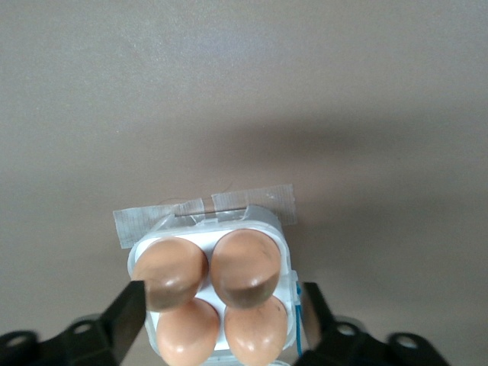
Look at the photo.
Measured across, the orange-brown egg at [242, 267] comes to 3.7 cm.
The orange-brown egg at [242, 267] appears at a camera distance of 15.1 cm.
